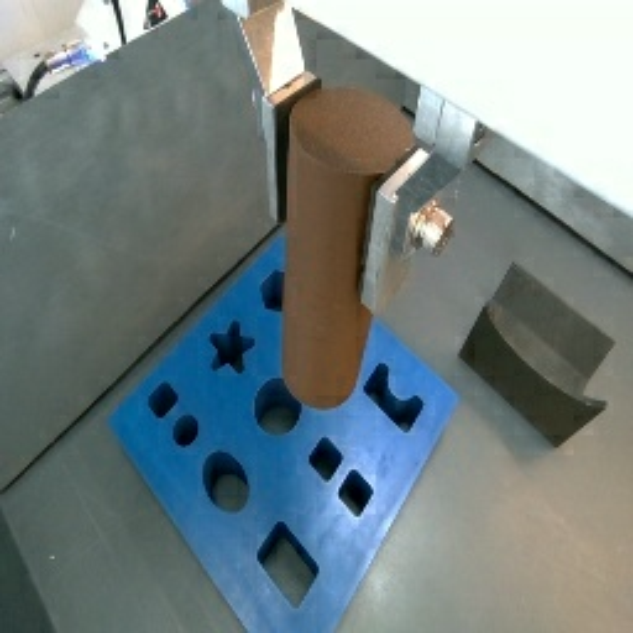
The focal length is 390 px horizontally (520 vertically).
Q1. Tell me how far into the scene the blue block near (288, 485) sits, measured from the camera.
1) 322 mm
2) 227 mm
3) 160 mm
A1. 1

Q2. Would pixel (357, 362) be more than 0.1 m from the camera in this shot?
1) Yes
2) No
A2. 1

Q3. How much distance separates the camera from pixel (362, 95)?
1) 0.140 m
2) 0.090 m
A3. 1

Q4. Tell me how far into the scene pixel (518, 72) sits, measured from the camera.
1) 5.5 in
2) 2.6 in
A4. 2

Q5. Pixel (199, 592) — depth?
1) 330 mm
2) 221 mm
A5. 1

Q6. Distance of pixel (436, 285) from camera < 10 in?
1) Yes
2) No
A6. 2

